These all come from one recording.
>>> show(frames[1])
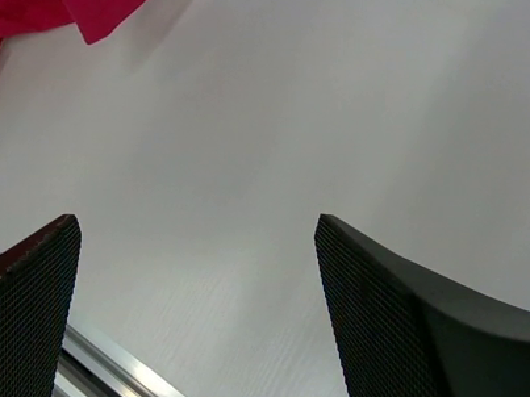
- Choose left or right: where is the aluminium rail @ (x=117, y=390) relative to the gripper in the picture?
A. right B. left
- B.
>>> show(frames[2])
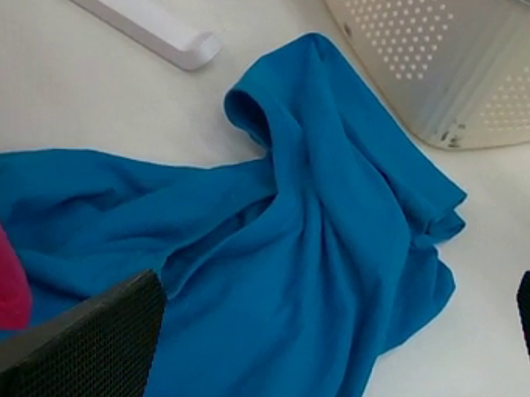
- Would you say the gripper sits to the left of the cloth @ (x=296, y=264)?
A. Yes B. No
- B.
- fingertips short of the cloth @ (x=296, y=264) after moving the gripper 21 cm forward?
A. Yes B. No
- B.
